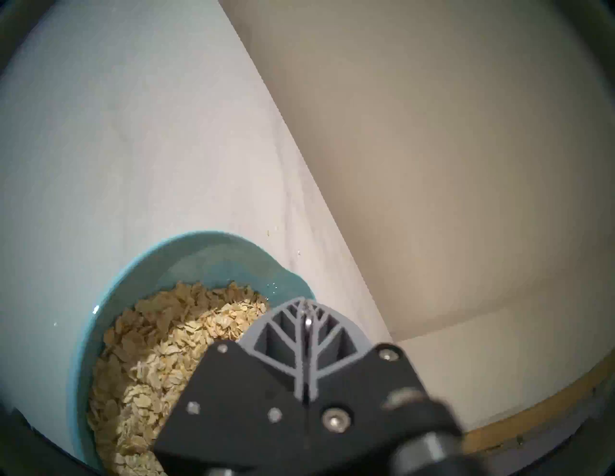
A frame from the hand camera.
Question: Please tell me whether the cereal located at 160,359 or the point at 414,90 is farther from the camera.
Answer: The point at 414,90

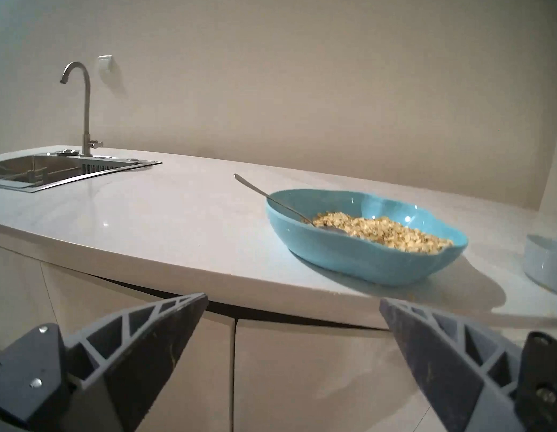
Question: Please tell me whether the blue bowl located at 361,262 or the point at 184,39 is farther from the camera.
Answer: The point at 184,39

